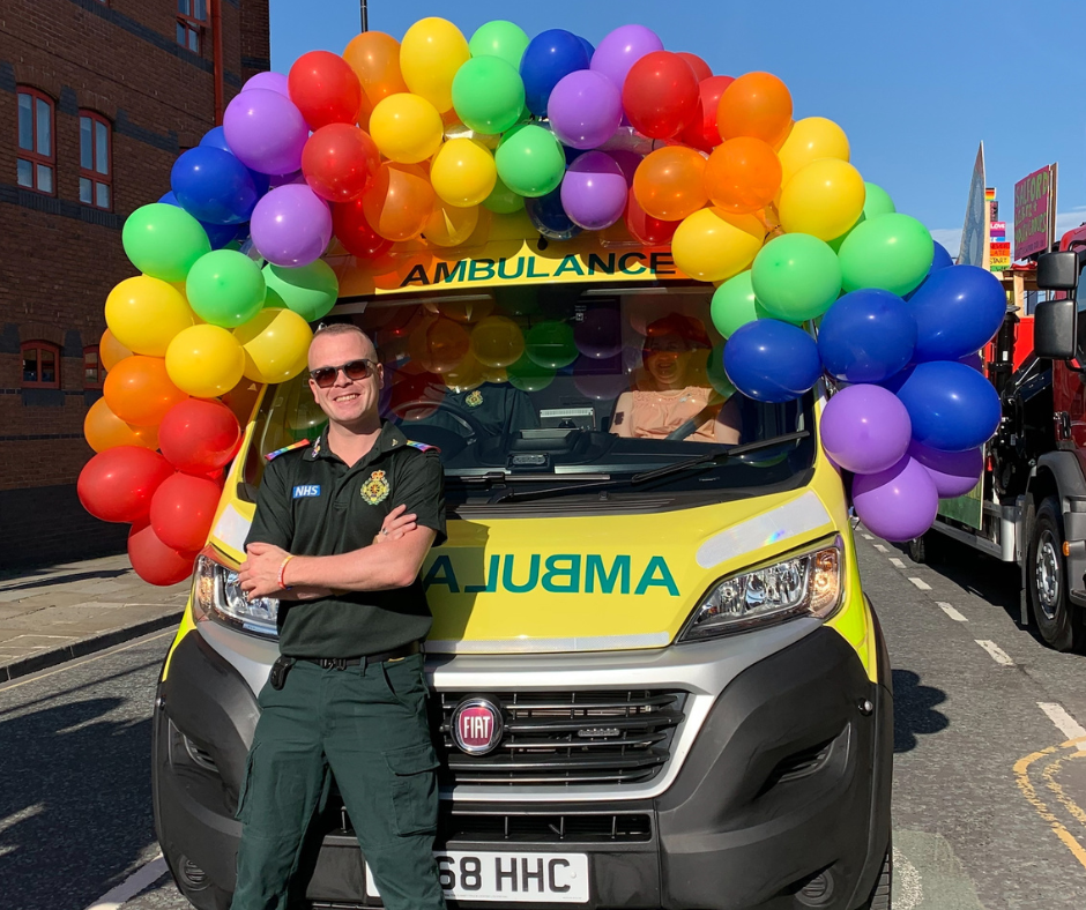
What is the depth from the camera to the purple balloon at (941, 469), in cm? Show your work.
Opposite edges: (907, 453), (981, 453)
Real size across the line of sight ≈ 25.4 cm
Size in the image = 981 − 907 = 74 px
Focal length ≈ 1160 px
Distance = focal length × real size / size in the image = 1160 × 25.4 / 74 = 398.2 cm
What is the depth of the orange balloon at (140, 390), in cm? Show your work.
Opposite edges: (118, 362), (159, 424)
Real size across the line of sight ≈ 27.3 cm
Size in the image = √((159 − 118)² + (424 − 362)²) = 74 px
Distance = focal length × real size / size in the image = 1160 × 27.3 / 74 = 427.9 cm
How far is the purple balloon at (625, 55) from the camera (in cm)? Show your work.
Opposite edges: (603, 74), (648, 28)
Real size across the line of sight ≈ 23.6 cm
Size in the image = √((648 − 603)² + (74 − 28)²) = 64 px
Distance = focal length × real size / size in the image = 1160 × 23.6 / 64 = 427.8 cm
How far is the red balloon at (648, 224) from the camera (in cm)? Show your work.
Opposite edges: (625, 207), (671, 239)
Real size across the line of sight ≈ 20.5 cm
Size in the image = √((671 − 625)² + (239 − 207)²) = 56 px
Distance = focal length × real size / size in the image = 1160 × 20.5 / 56 = 424.6 cm
